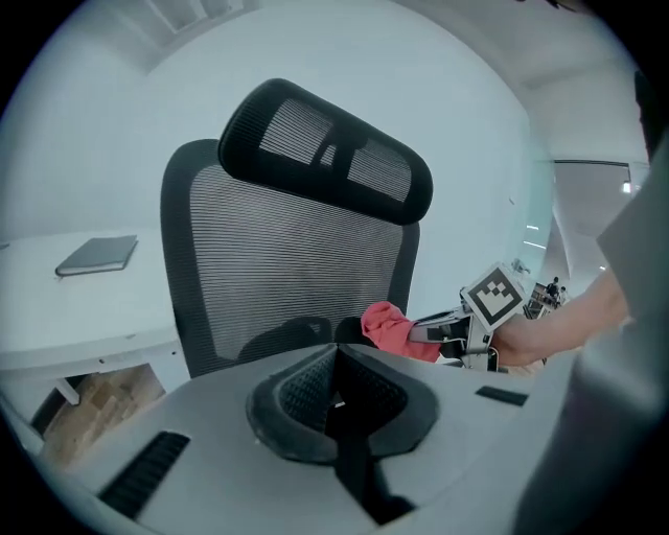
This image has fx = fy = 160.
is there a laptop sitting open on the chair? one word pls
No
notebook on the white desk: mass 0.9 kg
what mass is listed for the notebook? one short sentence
The notebook's mass is listed as 0.9 kg.
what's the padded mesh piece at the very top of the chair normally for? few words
supporting the head and neck
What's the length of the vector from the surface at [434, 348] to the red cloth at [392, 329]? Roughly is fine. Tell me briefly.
roughly 8 centimeters
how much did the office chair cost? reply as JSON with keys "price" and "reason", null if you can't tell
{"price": null, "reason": "can't tell the price from the photo"}
